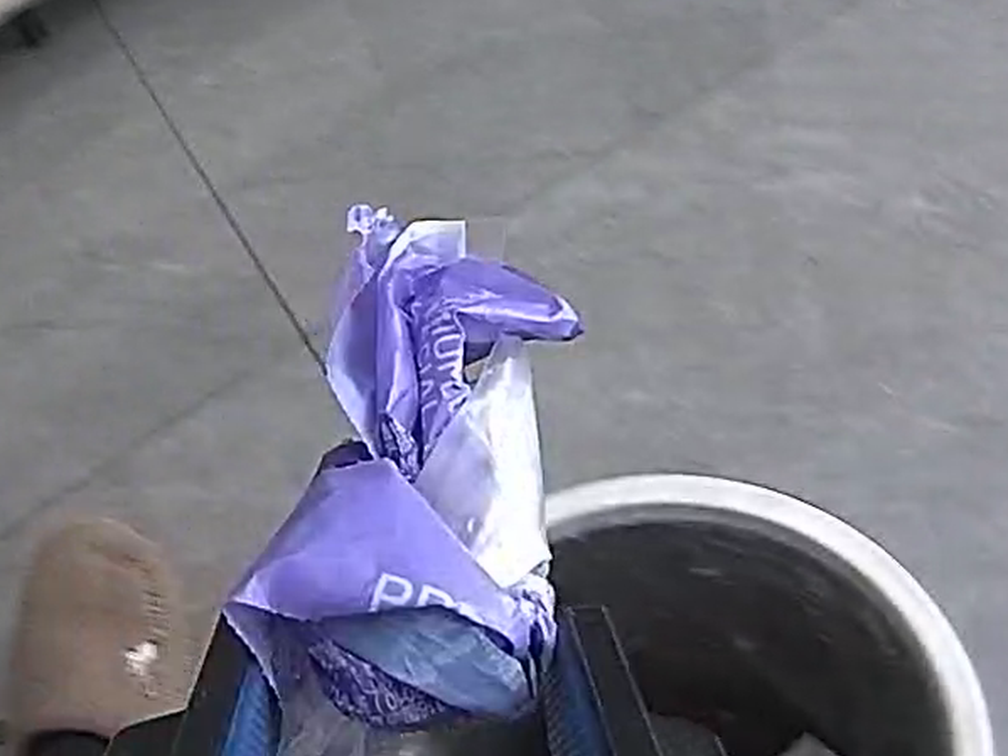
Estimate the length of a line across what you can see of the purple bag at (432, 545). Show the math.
Real size ≈ 3.1 cm
Endpoints: (298, 503), (547, 582)
Size in the image = sqrt((547 - 298)^2 + (582 - 503)^2) = 261 px
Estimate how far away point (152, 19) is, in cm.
146.7
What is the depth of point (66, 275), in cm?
111.3
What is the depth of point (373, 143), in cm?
107.3
